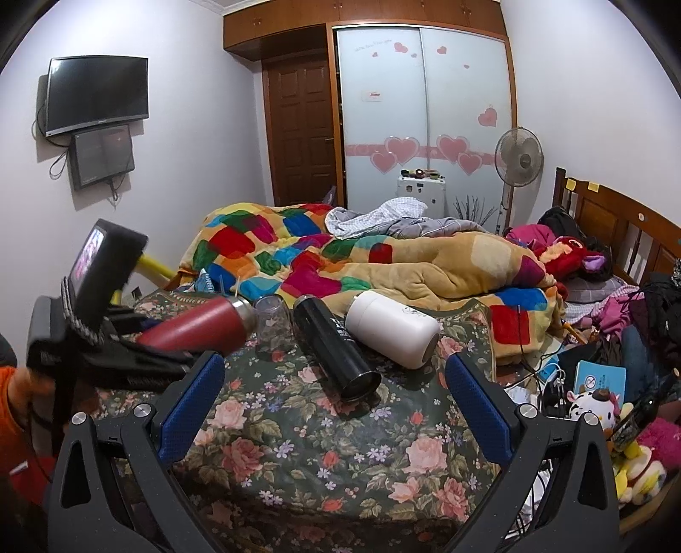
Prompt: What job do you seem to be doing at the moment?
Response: Handling or arranging bottles

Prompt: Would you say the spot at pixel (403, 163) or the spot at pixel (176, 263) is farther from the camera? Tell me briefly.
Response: It's the spot at pixel (403, 163).

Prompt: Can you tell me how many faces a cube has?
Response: Six faces

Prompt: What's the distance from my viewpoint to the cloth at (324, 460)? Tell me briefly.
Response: About 0.27 m from the camera.

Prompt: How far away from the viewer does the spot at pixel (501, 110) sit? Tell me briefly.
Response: That's 1.52 m.

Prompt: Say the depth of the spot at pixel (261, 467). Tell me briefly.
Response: Close to 0.26 m.

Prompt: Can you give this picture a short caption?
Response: Bottles on a flowery surface in a cluttered bedroom

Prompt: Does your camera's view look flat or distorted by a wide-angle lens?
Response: It looks distorted by a wide-angle lens, with curved edges and dark corners.

